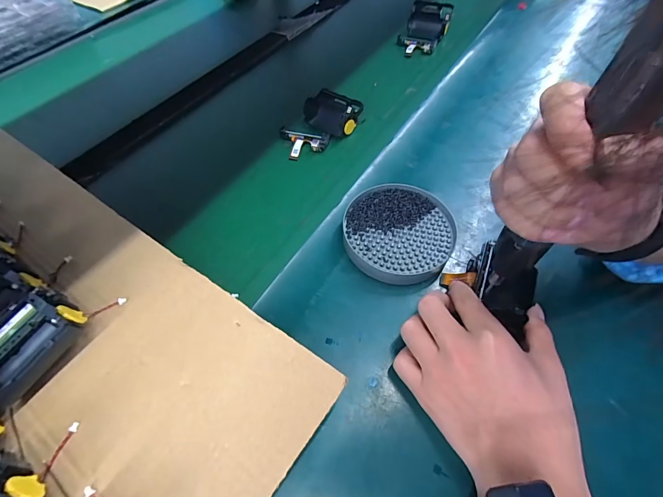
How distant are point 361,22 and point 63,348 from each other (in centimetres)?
82.9

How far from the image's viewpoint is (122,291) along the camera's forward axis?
29.1 centimetres

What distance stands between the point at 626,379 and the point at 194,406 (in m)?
0.342

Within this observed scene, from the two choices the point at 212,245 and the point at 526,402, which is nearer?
the point at 526,402

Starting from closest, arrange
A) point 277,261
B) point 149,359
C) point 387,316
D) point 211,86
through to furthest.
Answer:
point 149,359 < point 387,316 < point 277,261 < point 211,86

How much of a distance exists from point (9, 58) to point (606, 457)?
0.966m

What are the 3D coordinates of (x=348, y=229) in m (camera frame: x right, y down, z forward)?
(0.018, -0.020, 0.368)

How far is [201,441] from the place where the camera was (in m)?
0.223

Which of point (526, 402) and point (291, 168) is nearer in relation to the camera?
point (526, 402)

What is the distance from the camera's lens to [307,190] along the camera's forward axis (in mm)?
435

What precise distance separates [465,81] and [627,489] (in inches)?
20.07

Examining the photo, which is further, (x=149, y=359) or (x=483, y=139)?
(x=483, y=139)

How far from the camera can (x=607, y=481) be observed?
0.838ft

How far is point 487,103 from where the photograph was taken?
51.4cm

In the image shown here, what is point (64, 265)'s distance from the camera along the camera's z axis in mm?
307

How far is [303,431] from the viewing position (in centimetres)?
22.4

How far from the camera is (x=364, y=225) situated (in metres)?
0.371

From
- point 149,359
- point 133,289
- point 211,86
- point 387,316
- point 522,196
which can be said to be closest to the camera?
point 522,196

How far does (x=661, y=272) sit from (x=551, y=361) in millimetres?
146

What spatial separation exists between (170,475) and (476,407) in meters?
0.197

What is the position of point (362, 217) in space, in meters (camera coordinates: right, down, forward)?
(0.032, -0.032, 0.374)

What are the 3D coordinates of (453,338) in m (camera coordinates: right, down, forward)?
(0.089, 0.066, 0.259)

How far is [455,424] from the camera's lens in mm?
244
